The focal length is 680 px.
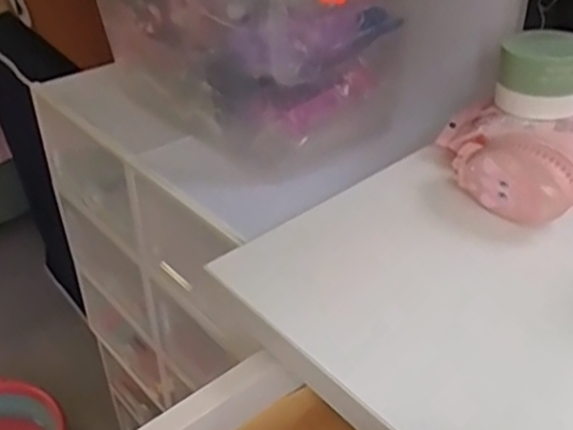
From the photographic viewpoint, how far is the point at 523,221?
0.48 metres

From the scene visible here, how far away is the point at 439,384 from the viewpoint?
418 mm

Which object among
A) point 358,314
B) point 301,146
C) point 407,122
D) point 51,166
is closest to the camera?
point 358,314

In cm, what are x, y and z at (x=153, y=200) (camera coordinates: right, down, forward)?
(-12.1, -1.3, 62.7)

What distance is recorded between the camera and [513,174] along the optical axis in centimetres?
45.8

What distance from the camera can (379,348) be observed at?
0.43 metres

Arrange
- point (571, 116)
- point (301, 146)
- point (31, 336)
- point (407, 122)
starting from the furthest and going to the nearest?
point (31, 336) > point (407, 122) > point (301, 146) > point (571, 116)

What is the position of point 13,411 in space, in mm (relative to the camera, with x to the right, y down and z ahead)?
(-503, 362, 1250)

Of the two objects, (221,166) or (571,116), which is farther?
(221,166)

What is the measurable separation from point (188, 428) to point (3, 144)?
1.32m

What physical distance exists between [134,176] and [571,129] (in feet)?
1.20

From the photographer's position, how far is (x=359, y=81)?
2.034 ft

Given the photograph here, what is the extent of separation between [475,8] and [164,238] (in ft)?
1.17

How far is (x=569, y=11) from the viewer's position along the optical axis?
21.17 inches

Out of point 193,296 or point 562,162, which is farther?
point 193,296

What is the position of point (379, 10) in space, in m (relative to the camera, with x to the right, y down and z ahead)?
(0.077, -0.169, 0.572)

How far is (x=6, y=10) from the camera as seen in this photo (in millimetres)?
1378

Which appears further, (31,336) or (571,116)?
(31,336)

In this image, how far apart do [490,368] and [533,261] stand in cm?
8.3

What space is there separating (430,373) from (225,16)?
31.9 cm

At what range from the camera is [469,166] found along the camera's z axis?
482 millimetres

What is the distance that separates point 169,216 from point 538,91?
33.0cm

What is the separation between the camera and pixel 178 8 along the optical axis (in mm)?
605
